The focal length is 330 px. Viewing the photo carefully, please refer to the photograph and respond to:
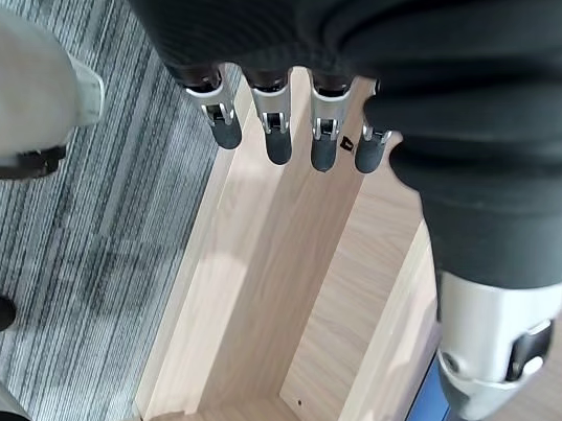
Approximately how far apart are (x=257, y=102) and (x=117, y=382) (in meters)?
0.678

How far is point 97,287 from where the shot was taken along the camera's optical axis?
0.558 metres

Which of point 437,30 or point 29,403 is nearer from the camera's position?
point 437,30

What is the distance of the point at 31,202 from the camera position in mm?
484

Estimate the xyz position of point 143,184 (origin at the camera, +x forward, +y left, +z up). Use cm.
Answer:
(56.2, 22.5, 4.1)

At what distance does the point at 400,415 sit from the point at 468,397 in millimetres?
336

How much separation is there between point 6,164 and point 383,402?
369mm

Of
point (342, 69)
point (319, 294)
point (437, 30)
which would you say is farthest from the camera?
point (319, 294)

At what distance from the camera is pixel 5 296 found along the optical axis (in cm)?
48.9

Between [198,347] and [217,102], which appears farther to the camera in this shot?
[198,347]

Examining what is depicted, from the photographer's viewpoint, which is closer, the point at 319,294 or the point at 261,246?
the point at 261,246

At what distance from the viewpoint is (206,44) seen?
79mm

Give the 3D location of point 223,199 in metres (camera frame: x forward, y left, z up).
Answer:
(0.585, 0.101, 0.019)

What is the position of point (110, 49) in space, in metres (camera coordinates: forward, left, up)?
(0.497, 0.236, 0.222)

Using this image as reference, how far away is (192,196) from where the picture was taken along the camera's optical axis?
0.612m

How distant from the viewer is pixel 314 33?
67 millimetres

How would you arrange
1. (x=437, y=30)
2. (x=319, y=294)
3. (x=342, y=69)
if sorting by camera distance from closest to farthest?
(x=437, y=30), (x=342, y=69), (x=319, y=294)

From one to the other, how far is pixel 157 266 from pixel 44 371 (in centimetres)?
24.1

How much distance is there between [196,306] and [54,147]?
17.34 inches

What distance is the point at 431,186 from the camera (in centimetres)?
6.5

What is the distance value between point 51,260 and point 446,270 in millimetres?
588

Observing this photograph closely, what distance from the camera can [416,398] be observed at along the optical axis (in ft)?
1.184

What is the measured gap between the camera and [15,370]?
1.691ft
